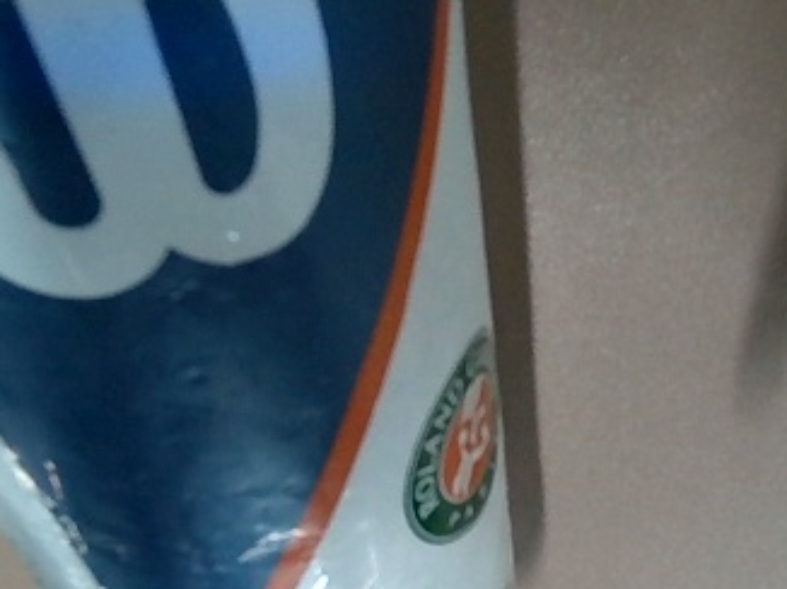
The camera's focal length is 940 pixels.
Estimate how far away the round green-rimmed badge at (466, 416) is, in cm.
12.5
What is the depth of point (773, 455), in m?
0.189
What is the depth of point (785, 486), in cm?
19.5
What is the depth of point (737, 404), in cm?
18.0
